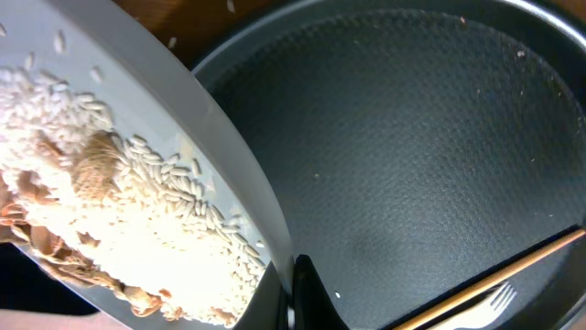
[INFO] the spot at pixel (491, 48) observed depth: 173 millimetres.
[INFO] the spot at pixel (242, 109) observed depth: 188 millimetres.
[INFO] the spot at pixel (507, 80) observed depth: 181 millimetres.
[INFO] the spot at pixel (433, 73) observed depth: 179 millimetres.
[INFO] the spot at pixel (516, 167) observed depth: 205 millimetres.
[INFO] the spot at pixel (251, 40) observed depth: 171 millimetres.
